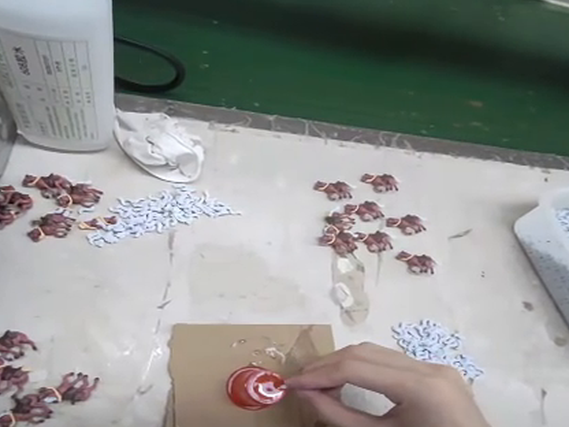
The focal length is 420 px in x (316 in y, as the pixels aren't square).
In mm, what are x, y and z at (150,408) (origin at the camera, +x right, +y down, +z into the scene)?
(-89, 170, 247)

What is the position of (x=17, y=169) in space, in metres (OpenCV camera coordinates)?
(-0.209, -0.046, 0.323)

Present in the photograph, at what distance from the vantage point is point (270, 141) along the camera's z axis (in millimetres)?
430

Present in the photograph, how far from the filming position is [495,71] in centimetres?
65.9

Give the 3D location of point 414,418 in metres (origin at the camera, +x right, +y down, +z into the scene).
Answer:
(0.068, 0.138, 0.207)

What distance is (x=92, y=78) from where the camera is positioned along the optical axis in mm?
278

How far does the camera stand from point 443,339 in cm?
35.9

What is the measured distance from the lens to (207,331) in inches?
11.56

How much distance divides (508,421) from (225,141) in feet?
1.296

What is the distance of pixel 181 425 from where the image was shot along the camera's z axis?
24.5 cm

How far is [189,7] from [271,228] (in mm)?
352

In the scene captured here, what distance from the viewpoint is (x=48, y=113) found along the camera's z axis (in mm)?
300

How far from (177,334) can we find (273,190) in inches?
7.47

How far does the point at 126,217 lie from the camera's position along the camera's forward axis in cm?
32.7

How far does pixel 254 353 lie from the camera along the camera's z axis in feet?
0.966
